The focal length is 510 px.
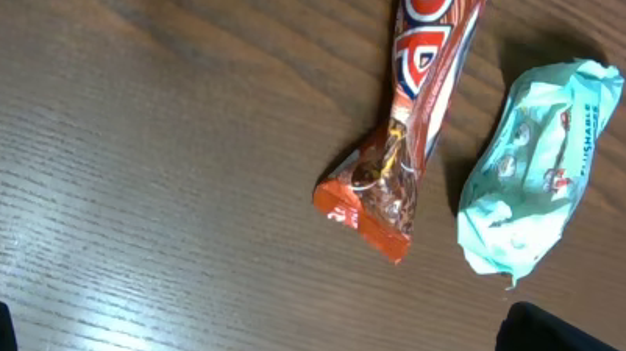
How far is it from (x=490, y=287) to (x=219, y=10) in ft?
0.710

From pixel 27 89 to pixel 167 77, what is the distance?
0.203ft

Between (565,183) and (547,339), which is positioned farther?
(565,183)

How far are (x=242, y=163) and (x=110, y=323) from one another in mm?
105

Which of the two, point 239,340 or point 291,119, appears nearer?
point 291,119

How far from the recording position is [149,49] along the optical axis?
0.722 feet

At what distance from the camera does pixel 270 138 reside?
0.247 m

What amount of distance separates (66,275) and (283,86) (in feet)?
0.455

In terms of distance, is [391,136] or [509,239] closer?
[391,136]

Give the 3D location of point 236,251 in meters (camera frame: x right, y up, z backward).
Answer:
(-0.039, -0.039, -0.257)

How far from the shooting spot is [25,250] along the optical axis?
0.742 feet

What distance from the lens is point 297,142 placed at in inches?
9.89

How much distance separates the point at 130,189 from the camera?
233 mm

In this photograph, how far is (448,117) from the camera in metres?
0.272

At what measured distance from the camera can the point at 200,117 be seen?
235 mm

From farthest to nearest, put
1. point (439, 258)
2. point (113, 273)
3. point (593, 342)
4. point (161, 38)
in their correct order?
point (439, 258) > point (113, 273) > point (161, 38) > point (593, 342)

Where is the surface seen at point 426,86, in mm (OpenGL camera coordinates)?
(49, 40, -229)

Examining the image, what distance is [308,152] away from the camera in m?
0.254

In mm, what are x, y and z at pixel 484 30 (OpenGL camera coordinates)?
(86, 74, -265)

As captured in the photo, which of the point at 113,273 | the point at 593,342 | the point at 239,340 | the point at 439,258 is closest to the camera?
the point at 593,342

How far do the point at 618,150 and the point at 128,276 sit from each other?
27.9 cm

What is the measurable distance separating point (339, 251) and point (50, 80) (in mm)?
165

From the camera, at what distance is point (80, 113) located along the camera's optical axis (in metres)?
0.218
